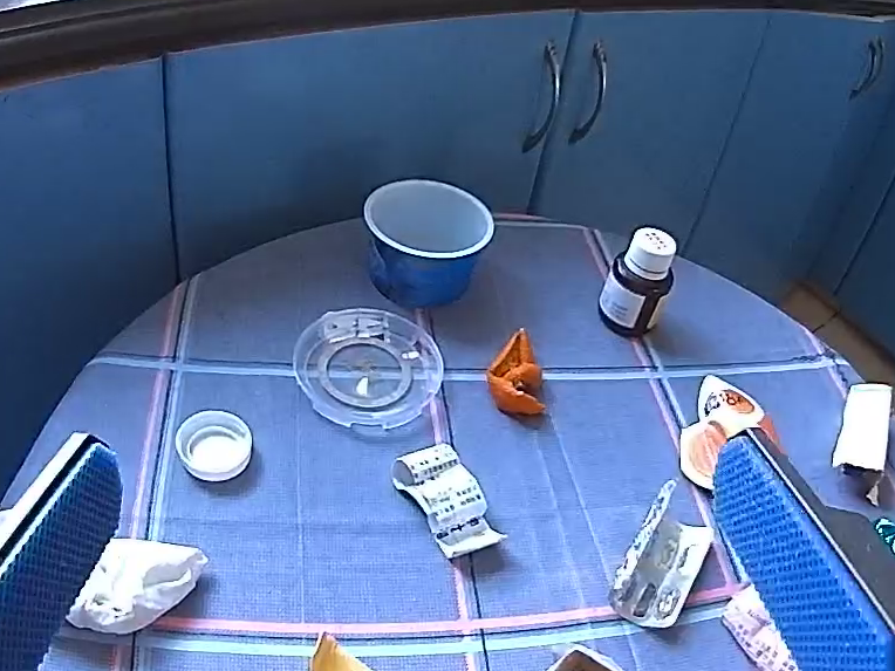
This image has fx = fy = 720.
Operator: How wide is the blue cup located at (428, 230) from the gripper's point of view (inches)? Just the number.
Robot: 3.3
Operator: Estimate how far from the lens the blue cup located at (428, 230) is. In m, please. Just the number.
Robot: 0.511
